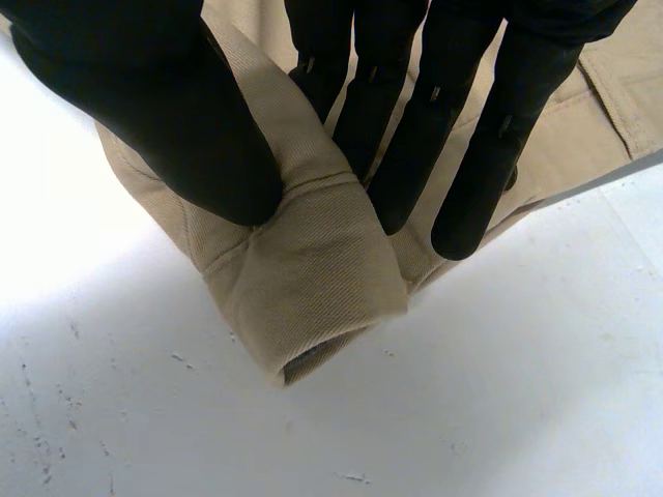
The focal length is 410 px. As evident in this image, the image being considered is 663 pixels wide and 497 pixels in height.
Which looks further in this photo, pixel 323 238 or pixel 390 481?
pixel 390 481

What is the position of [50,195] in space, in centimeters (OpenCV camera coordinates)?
(-10.1, -1.8, 14.7)

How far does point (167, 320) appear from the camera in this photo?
0.464ft

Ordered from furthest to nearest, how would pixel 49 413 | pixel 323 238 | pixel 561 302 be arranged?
pixel 561 302 > pixel 49 413 > pixel 323 238

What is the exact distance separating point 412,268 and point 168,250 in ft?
0.300

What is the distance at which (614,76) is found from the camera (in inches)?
7.71

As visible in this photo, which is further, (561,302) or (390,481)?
(561,302)

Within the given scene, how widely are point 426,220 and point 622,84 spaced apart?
4.97 inches

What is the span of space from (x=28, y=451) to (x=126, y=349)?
41 millimetres

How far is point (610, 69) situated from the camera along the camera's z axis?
196 millimetres

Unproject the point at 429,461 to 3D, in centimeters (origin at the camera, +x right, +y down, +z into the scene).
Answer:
(3.5, 7.5, 14.0)

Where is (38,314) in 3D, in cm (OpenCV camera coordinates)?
(-9.8, 2.3, 13.7)

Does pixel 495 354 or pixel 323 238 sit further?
pixel 495 354

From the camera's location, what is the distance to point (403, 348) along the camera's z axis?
15.0 centimetres

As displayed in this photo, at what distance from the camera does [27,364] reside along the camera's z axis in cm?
13.3

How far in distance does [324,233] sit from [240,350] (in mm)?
62

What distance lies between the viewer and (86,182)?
150 mm

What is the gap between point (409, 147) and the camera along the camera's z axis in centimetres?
12.8

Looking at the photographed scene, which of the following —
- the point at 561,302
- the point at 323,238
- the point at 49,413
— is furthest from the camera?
the point at 561,302

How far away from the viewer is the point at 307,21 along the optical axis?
0.118 metres

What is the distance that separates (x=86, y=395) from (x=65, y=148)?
90 mm

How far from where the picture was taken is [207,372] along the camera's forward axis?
13.9cm

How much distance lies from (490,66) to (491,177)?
0.354ft
